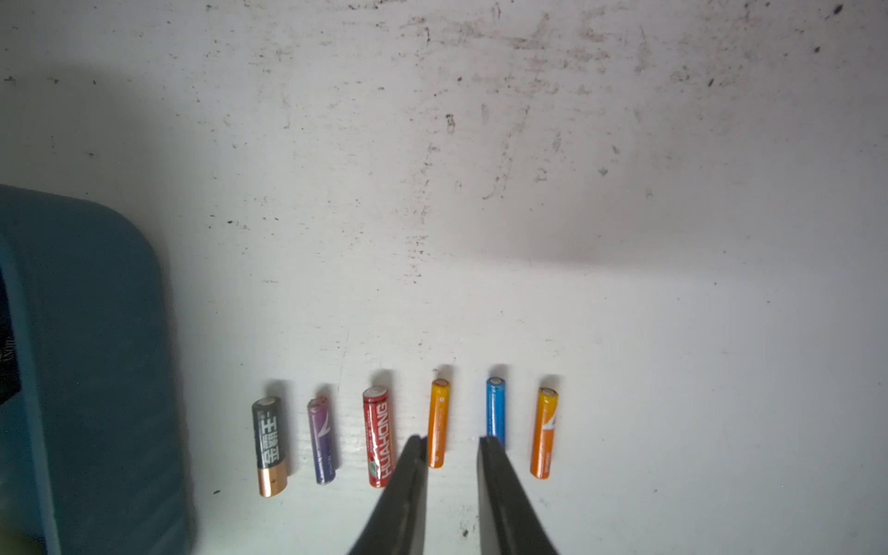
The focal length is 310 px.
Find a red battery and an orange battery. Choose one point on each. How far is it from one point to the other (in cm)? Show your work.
Red battery: at (380, 467), depth ≈ 16.3 cm
Orange battery: at (547, 399), depth ≈ 15.9 cm
Difference across the image ≈ 9.2 cm
Depth difference = 16.3 - 15.9 = 0.4 cm
Total distance = √(difference across the image² + depth difference²) = √(9.2² + 0.4²) = 9.2 cm
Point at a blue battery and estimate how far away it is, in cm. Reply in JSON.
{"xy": [495, 384], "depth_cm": 15.9}
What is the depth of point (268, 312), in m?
0.171
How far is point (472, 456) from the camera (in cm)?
17.1
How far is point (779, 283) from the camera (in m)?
0.154
